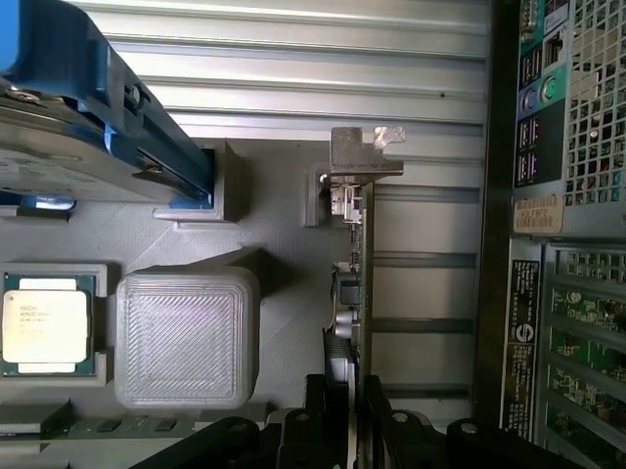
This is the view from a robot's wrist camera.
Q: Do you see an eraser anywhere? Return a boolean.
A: False
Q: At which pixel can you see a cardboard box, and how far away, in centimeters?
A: Cardboard box not visible
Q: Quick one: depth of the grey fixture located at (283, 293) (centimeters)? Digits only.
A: 21.8
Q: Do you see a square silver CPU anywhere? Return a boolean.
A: True
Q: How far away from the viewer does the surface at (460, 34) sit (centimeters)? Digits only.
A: 22.9
